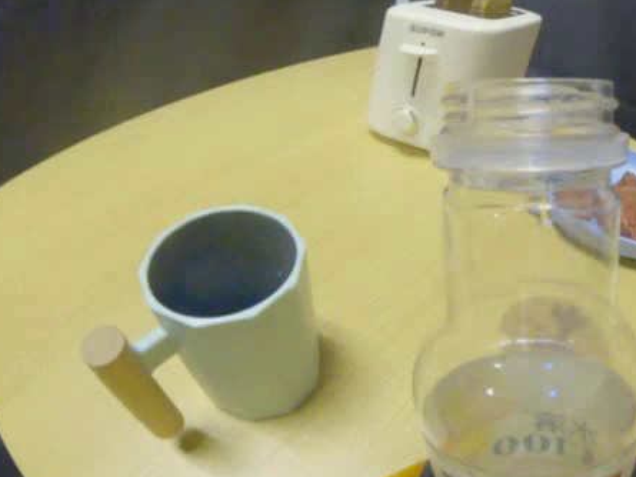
Can you tell me whether pixel [309, 414] or pixel [355, 203] is closer to the camera?
Answer: pixel [309, 414]
Distance from camera to pixel [236, 49]: does it exceed 1 metre? Write 1 for yes and 0 for no.
Answer: 0
How far is it from pixel [355, 203] over to pixel [338, 444] in m? Leave out the unit.
Answer: 0.265
